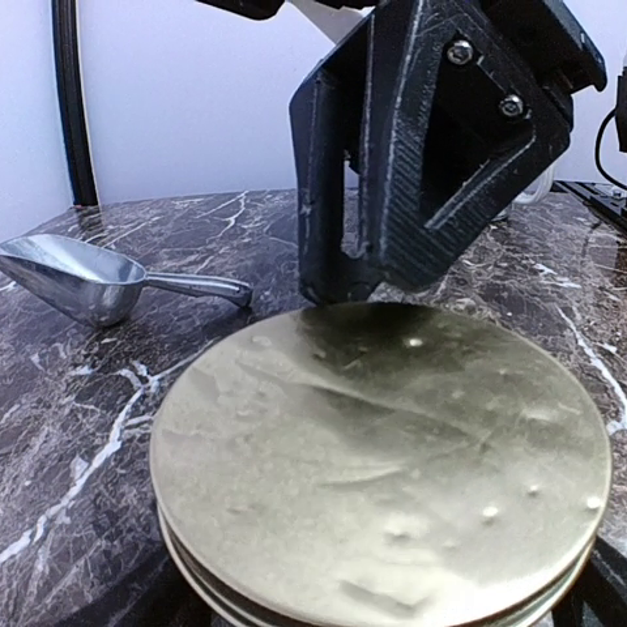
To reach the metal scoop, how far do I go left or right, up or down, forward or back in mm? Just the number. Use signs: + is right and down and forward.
-156, -21, +133

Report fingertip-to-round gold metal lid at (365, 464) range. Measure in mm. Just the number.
42

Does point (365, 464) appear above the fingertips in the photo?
yes

